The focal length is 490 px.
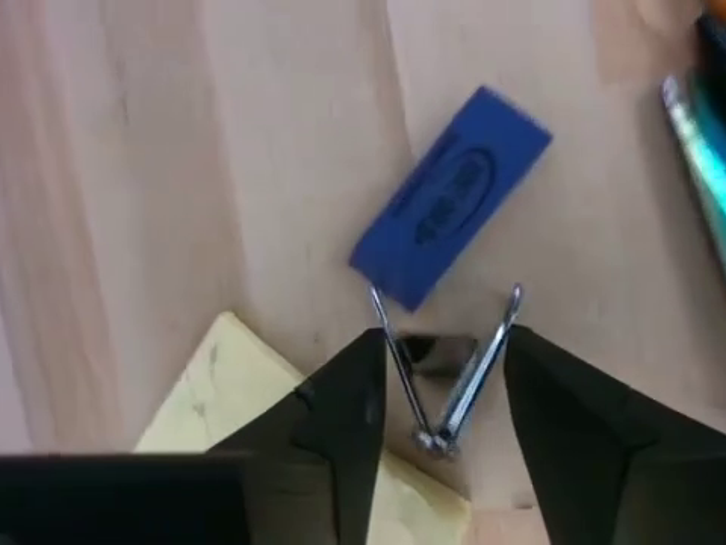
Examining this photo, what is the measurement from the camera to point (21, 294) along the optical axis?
0.152 meters

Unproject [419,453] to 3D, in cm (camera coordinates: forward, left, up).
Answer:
(12.0, -1.4, -4.5)

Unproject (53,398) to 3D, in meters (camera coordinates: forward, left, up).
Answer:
(0.151, 0.090, -0.037)

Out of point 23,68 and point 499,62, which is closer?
point 499,62

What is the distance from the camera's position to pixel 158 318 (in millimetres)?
140

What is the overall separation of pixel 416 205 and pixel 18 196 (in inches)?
4.69

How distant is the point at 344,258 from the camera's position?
0.125 meters

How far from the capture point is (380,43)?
0.394 ft

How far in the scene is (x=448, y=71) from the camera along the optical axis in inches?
4.57

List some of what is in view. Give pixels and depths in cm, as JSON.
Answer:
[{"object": "blue eraser", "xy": [449, 199], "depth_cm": 10.4}]

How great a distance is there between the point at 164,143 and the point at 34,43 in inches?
1.97

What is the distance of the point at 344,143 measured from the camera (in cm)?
12.4

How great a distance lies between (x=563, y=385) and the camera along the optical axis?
7.4 cm

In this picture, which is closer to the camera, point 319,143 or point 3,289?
point 319,143

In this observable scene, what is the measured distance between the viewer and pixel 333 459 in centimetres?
5.9

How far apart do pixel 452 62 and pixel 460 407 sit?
0.264ft

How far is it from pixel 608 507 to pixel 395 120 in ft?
0.306

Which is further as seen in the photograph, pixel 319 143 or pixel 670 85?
pixel 319 143
